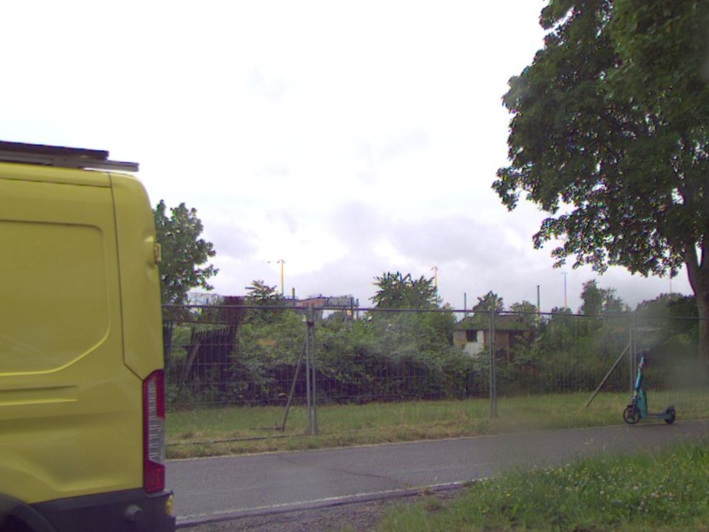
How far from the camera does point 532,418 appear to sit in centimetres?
1331

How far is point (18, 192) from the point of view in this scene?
13.0 ft

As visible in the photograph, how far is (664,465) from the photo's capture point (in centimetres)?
815

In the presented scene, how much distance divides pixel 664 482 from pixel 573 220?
91.6 feet

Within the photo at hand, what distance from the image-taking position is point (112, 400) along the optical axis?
4.17m

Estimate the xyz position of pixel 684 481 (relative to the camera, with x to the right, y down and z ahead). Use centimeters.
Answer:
(305, 193, 782)

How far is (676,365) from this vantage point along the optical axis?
2884 cm

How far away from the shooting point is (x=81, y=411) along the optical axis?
409cm

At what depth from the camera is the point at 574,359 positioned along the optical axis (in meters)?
26.0

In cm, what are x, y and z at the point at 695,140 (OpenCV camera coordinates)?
(957, -336, 2434)

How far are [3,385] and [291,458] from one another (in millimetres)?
5603

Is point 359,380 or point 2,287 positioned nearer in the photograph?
point 2,287

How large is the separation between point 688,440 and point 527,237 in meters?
24.5

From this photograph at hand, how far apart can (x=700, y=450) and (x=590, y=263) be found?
91.2 feet

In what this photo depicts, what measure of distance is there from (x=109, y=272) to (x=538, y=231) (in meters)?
31.6

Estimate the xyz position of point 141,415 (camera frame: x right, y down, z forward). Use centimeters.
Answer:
(-110, 74, 415)

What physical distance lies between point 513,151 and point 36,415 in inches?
1137

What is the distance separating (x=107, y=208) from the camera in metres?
4.19

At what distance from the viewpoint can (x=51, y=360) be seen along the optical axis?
399 centimetres

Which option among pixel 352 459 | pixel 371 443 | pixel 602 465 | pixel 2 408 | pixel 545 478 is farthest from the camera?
pixel 371 443

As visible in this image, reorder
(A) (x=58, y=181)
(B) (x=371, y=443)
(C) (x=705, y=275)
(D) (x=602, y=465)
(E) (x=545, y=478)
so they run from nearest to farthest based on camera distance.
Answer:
1. (A) (x=58, y=181)
2. (E) (x=545, y=478)
3. (D) (x=602, y=465)
4. (B) (x=371, y=443)
5. (C) (x=705, y=275)

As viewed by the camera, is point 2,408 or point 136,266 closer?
point 2,408
